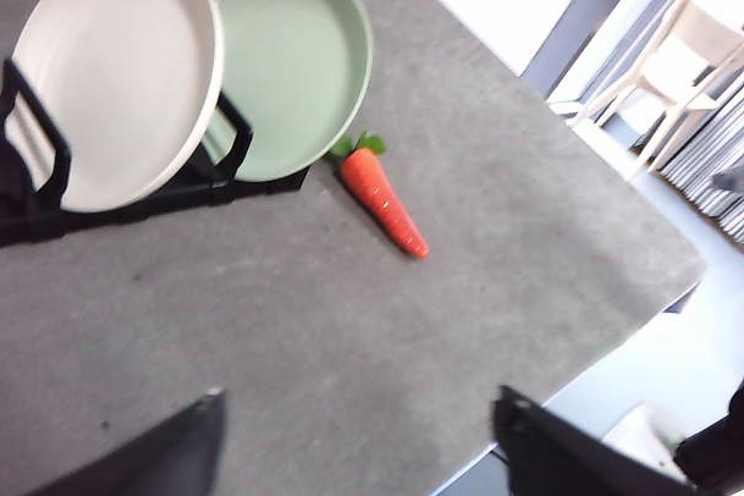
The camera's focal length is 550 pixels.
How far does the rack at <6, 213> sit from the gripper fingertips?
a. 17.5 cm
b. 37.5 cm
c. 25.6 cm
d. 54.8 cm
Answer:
b
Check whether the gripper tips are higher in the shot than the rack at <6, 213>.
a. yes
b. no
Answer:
b
